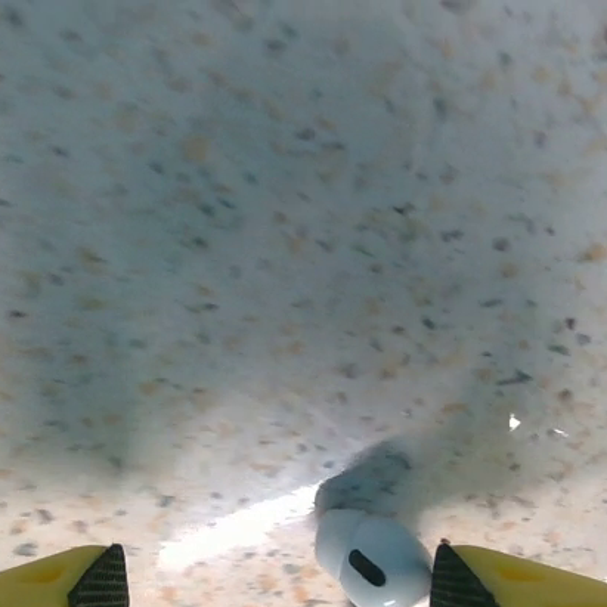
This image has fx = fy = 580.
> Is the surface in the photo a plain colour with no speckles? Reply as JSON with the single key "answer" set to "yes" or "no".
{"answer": "no"}
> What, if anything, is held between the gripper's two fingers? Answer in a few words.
Nothing appears to be gripped.
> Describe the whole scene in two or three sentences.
A shiny, pale speckled surface fills most of the view, with soft shadows and a bright streak of reflected light. A small, rounded white object with a black slot, resembling an earbud, lies near the bottom. Two yellow-green gripper fingers with ridged black tips show at the lower corners.
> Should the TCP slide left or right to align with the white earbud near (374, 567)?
right
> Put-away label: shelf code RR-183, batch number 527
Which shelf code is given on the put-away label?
The shelf code is RR-183.
